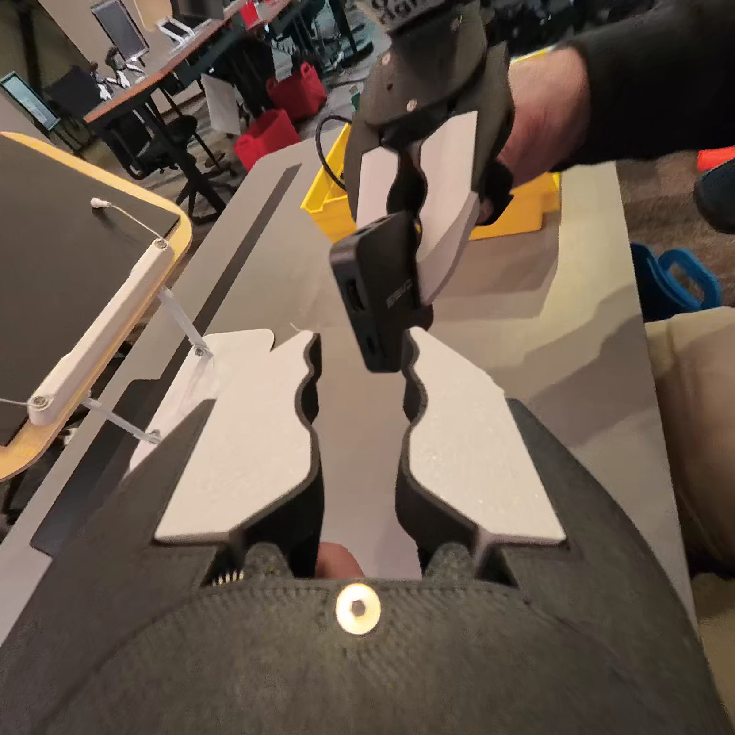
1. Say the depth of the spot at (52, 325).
That's 12.7 in.
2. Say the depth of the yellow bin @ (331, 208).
That's 17.5 in.
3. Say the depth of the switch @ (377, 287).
That's 5.8 in.
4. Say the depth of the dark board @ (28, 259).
That's 13.3 in.
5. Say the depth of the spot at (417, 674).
That's 1.7 in.
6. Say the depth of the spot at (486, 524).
That's 2.5 in.
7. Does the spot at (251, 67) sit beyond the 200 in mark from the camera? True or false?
false
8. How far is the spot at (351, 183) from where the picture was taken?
The spot at (351, 183) sits about 8.1 in away.
